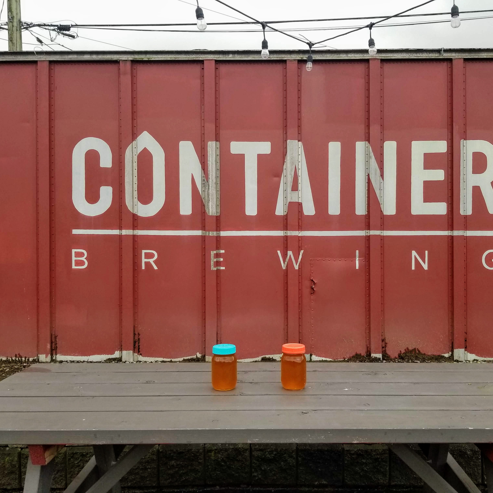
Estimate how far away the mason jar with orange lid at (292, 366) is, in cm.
167.0
